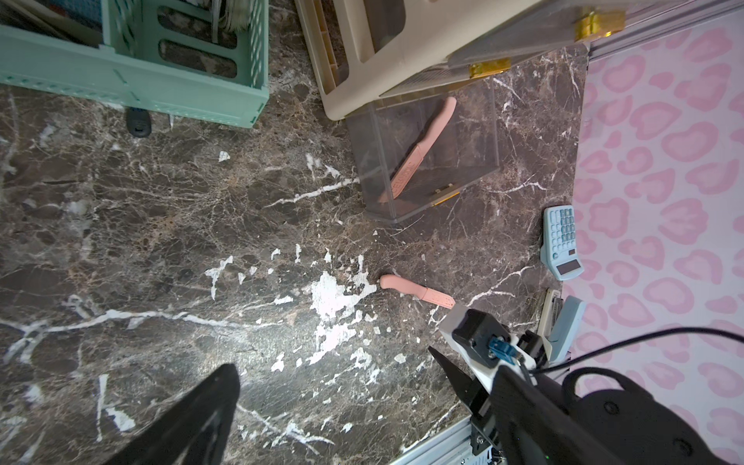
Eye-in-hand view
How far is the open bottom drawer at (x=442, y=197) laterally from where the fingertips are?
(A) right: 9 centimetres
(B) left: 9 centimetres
A

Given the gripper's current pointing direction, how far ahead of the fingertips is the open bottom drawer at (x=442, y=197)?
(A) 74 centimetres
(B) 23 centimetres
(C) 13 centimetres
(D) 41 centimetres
B

